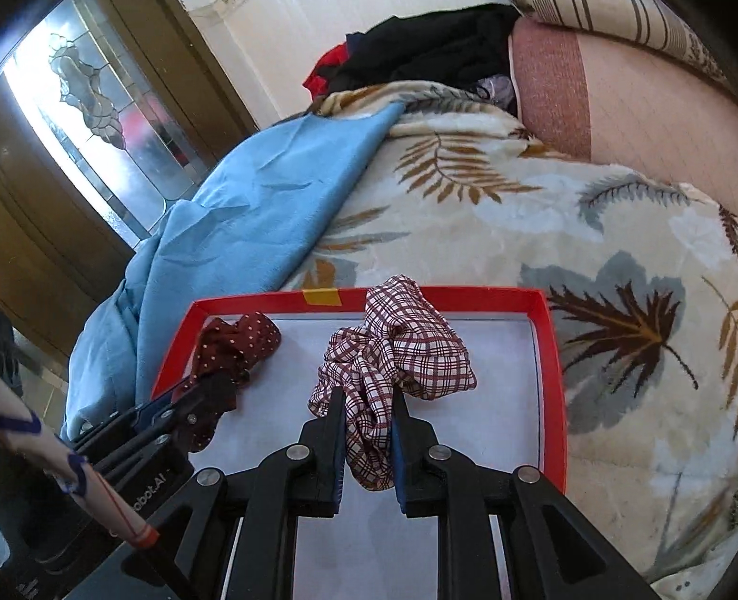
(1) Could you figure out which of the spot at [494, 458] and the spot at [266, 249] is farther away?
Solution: Farther: the spot at [266, 249]
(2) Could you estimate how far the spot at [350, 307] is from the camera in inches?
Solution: Looks like 7.4 in.
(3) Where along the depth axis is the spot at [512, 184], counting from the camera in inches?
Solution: Depth: 9.8 in.
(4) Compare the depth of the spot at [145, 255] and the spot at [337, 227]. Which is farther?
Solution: The more distant is the spot at [145, 255].
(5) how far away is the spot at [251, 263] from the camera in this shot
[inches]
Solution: 10.5 in from the camera.
